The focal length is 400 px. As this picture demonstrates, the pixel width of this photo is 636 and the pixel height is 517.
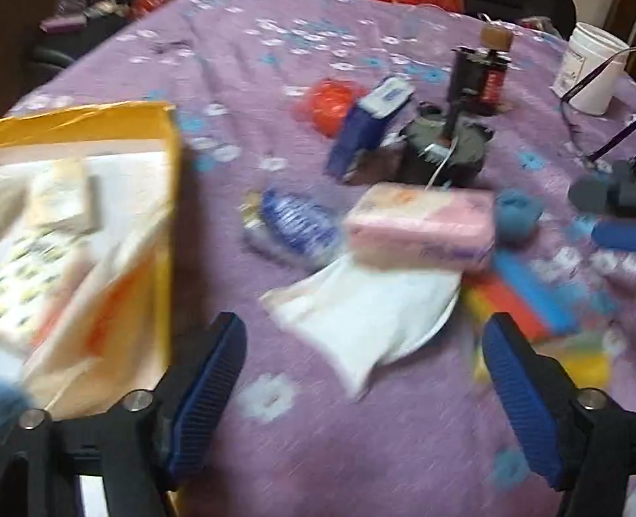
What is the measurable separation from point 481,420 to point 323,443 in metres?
0.081

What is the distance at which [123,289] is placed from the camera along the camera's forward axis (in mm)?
172

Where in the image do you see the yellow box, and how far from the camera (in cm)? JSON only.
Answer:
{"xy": [74, 118], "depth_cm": 27.1}

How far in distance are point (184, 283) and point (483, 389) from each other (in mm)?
179

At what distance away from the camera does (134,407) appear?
7.7 cm

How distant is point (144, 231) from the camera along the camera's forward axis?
183mm

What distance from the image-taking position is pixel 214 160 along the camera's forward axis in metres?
0.301

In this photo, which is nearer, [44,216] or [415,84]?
[44,216]

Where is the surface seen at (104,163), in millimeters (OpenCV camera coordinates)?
(-177, -71, 288)

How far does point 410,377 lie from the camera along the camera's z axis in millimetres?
201

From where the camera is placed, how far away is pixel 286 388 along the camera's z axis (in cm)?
19.4

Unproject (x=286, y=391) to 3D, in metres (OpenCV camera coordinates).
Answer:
(-0.017, 0.067, 0.193)

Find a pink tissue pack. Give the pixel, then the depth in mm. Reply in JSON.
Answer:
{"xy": [421, 221], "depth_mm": 196}

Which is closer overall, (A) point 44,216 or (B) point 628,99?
(A) point 44,216

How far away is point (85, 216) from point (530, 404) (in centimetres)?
25.8

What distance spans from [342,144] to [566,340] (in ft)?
0.624

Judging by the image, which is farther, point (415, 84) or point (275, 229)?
point (415, 84)

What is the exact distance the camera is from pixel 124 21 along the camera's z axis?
1196 millimetres

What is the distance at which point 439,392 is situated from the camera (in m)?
0.196
